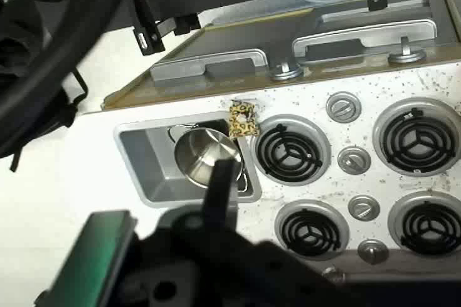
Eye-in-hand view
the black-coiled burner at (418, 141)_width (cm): 11
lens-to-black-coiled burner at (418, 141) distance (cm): 68
